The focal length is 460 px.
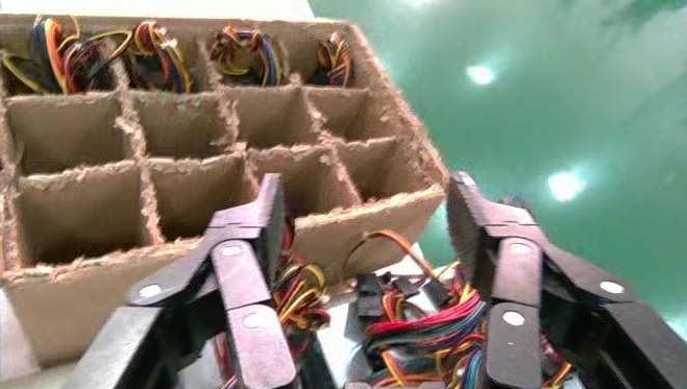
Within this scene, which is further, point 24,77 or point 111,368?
point 24,77

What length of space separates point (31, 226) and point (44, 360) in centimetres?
10.5

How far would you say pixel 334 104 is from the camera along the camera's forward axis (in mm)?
521

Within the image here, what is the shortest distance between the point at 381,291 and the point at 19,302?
0.863 ft

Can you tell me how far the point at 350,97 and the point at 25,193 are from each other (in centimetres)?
33.3

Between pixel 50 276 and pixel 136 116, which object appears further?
pixel 136 116

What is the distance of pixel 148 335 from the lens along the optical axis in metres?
0.09

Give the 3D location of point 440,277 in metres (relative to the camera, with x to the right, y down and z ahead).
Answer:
(0.083, 0.071, 0.394)

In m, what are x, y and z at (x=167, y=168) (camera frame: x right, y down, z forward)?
(-0.148, -0.022, 0.379)

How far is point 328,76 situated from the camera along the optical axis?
539 mm

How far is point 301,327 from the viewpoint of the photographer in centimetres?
35.5

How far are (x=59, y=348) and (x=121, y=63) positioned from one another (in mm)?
251

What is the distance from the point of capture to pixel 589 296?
0.10 meters

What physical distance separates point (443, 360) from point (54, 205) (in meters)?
0.32

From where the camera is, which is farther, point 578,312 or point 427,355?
point 427,355

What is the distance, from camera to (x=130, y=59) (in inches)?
17.17

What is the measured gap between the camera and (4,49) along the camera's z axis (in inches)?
15.29

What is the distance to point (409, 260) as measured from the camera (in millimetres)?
509

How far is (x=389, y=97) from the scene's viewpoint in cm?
51.3

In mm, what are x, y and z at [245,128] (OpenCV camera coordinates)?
(-107, -72, 493)

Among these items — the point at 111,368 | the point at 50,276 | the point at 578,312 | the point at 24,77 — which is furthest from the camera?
the point at 24,77

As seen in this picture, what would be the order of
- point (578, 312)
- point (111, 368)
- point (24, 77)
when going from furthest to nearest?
point (24, 77) > point (578, 312) > point (111, 368)

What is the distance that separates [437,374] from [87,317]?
25.9 centimetres
